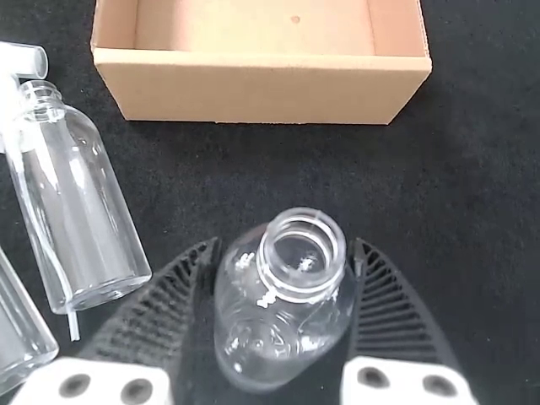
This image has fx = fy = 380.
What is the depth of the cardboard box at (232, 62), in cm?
16.9
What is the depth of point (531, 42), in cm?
25.2
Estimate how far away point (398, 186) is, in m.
0.216
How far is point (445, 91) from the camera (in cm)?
23.6
